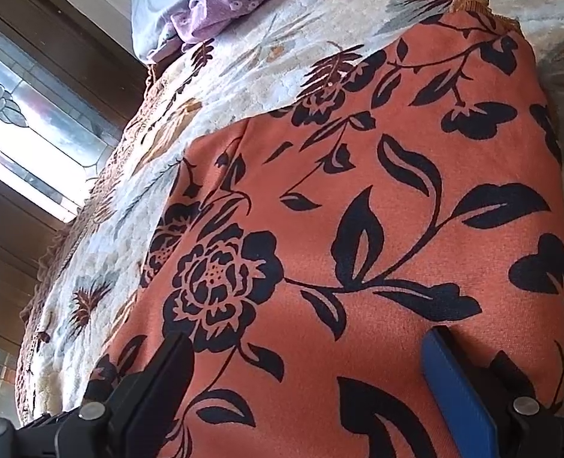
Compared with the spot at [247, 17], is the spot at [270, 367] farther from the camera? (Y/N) N
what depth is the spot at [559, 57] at 15.2 cm
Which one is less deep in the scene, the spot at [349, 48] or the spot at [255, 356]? The spot at [255, 356]
